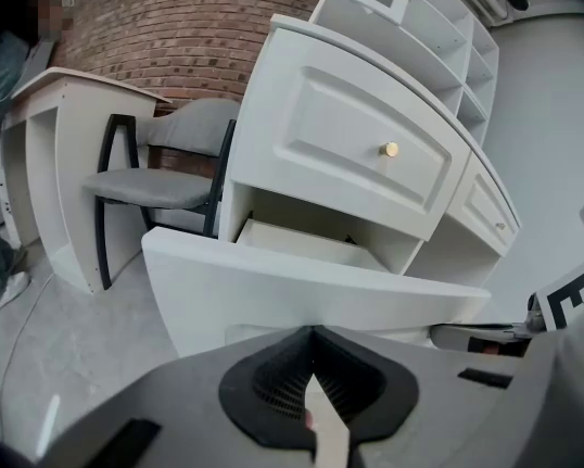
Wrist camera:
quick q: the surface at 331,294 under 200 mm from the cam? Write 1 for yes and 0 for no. 1
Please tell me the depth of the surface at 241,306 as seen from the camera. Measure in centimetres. 10.0 cm from the camera.
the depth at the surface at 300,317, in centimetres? 10.3 cm or so.
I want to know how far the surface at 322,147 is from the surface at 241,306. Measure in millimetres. approx 204 mm
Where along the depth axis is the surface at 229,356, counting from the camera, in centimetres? I'd say 6.4 cm.
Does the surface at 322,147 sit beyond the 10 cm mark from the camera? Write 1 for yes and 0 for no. 1
